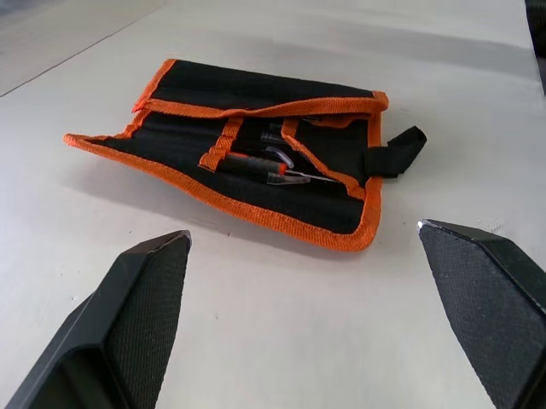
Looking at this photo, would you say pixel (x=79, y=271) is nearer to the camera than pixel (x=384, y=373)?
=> no
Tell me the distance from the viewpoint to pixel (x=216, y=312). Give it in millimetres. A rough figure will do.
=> approximately 141 mm
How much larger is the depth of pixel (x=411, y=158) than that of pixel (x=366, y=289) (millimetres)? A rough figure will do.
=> approximately 58 mm
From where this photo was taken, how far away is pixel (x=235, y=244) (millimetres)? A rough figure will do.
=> approximately 165 mm
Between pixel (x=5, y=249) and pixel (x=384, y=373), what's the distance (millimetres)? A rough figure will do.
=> approximately 178 mm
